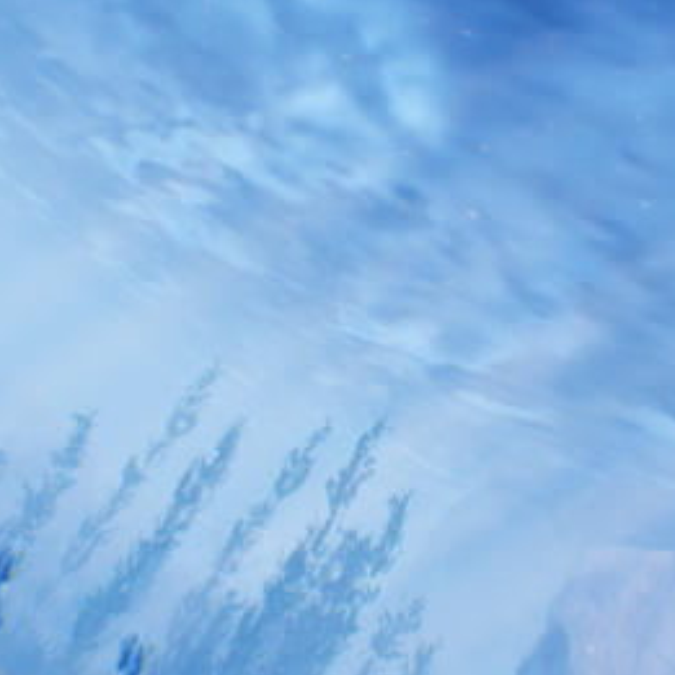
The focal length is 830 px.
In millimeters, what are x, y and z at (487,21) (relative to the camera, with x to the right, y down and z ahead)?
(2054, -4265, 10940)

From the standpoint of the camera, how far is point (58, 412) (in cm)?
4502

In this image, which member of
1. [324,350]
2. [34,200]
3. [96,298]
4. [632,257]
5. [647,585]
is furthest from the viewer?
[96,298]

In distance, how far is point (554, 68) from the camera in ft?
35.9

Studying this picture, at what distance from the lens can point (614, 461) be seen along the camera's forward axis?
2461cm

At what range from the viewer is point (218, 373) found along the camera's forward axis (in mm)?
59173

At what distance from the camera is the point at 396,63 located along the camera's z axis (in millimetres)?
13057

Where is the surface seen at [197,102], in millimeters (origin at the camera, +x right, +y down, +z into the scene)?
(-3095, -5379, 19086)

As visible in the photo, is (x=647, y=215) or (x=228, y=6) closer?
(x=647, y=215)

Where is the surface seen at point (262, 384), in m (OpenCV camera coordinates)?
(-4.40, 2.80, 51.63)

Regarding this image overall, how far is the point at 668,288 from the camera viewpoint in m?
14.1

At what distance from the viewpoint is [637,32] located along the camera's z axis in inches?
375

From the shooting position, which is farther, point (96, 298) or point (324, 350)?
point (96, 298)

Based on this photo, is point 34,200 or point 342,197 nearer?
point 342,197

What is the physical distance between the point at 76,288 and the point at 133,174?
36.9 m

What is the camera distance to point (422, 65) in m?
12.7

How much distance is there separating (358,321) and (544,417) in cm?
682

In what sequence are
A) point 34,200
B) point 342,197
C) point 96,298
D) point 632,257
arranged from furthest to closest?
point 96,298 > point 34,200 > point 342,197 > point 632,257

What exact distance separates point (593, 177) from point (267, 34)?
6282 mm

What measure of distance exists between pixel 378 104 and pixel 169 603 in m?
21.7

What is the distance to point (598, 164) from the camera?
12207 millimetres

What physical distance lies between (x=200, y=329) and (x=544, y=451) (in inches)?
954

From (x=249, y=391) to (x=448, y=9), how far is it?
159 ft
